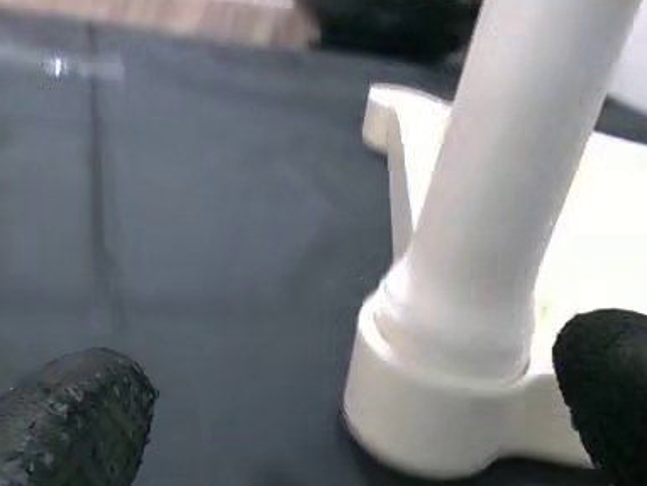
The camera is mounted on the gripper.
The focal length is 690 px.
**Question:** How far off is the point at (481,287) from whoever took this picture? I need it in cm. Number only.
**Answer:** 17.4

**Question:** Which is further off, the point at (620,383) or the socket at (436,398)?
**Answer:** socket at (436,398)

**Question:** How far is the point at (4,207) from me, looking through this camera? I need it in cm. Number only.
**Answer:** 28.3

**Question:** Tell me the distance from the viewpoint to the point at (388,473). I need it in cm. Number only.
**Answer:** 18.6

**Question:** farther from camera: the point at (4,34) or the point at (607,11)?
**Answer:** point at (4,34)

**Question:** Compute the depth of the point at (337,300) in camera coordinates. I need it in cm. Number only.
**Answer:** 26.8

